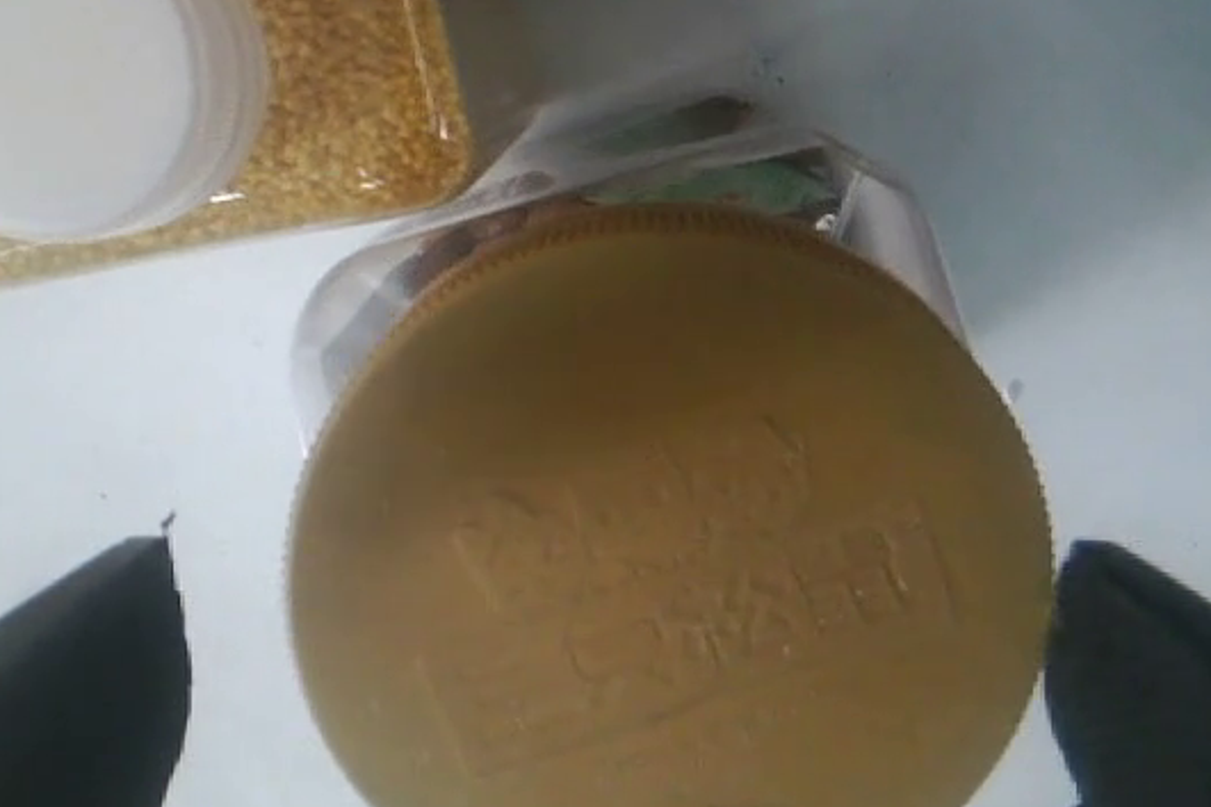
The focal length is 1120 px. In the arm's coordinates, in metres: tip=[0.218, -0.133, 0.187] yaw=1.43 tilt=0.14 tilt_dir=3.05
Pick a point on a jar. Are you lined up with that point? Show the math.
Jar: at (194, 35)
Spot straight below the gripper: (624, 544)
Error right in the picture ≈ -0.048 m
Error up in the picture ≈ 0.061 m
Picture right, in the arm's axes = (cos(yaw), sin(yaw)) = (cos(1.43), sin(1.43)) = (0.140, 0.990)
Picture up, in the arm's axes = (-sin(yaw), cos(yaw)) = (-0.990, 0.140)
Move = error right · picture right + error up · picture up = -0.048 · (0.140, 0.990) + 0.061 · (-0.990, 0.140) = (-0.067, -0.039) m
Goal = tip + move = (0.218, -0.133) + (-0.067, -0.039) = (0.151, -0.172) m
Length of the move = √((-0.067)² + (-0.039)²) = 0.078 m
Lined up (within 0.02 m)? 0.078 ≥ 0.02, so no
